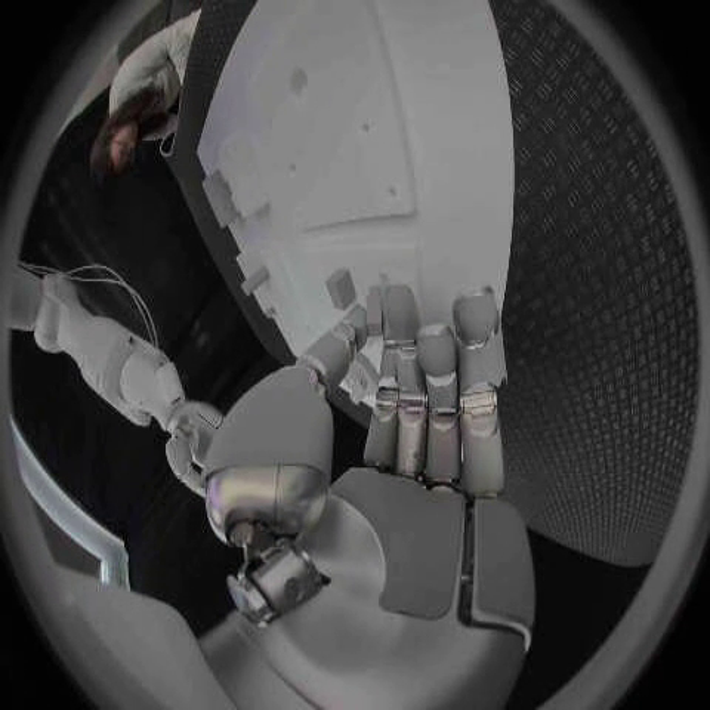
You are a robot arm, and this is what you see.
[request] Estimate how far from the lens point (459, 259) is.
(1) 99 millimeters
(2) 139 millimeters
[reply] 1
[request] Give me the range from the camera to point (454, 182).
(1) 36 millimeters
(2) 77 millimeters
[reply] 2
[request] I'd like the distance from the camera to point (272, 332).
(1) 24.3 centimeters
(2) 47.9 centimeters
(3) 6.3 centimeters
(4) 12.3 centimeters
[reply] 2
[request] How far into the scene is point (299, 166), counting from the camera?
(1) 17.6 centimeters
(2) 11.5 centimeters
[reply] 2
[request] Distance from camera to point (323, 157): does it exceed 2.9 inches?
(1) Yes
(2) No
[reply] 1
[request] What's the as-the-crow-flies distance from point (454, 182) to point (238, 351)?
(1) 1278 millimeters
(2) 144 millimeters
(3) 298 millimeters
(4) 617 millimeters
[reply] 1
